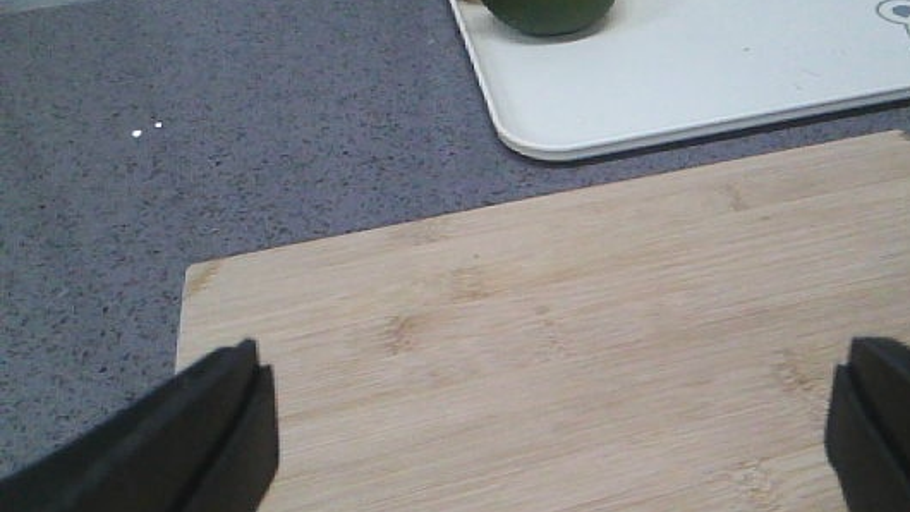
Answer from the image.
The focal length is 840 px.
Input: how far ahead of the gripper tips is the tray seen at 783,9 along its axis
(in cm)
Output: 42.4 cm.
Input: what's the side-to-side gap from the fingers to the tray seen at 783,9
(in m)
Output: Right 0.148 m.
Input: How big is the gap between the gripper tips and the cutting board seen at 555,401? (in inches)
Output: 6.7 in.
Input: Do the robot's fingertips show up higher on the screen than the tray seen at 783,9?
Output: No.
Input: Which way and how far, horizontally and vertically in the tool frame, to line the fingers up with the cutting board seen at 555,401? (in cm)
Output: Right 0.4 cm / down 9.0 cm.
